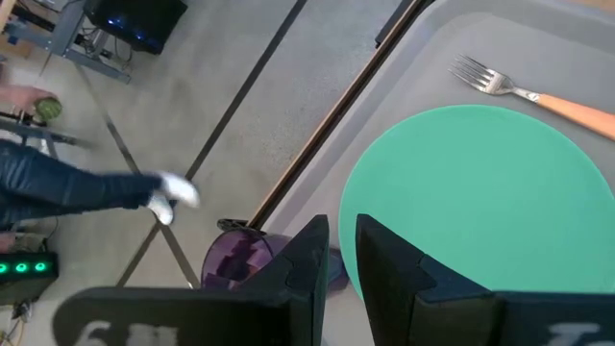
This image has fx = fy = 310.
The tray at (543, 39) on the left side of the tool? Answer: no
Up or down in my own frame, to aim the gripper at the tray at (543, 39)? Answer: up
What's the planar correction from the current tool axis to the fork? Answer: 185 millimetres right, then 37 millimetres up
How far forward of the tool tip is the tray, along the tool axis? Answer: 247 millimetres
